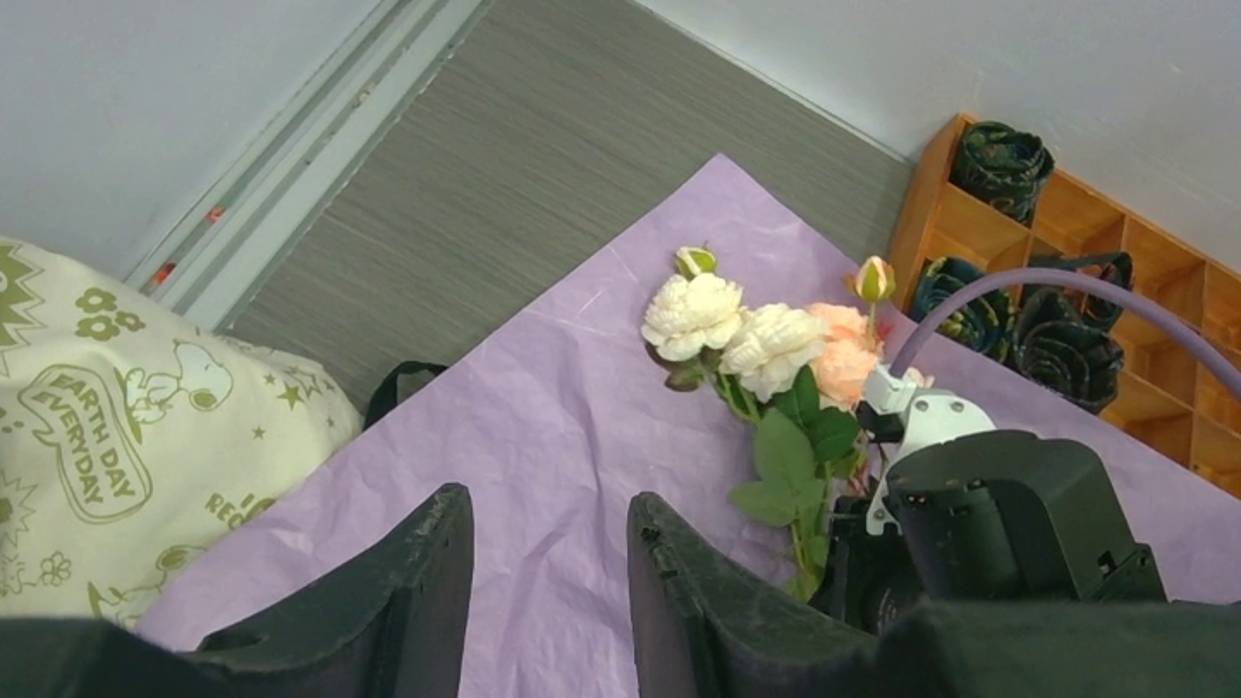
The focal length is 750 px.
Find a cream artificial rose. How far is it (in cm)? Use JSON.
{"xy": [693, 317], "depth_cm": 49.3}
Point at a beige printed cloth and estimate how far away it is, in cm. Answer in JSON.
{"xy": [64, 434], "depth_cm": 32.0}
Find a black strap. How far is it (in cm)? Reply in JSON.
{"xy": [384, 403], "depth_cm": 43.0}
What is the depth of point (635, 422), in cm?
50.4
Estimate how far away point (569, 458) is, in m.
0.467
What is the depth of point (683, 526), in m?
0.117
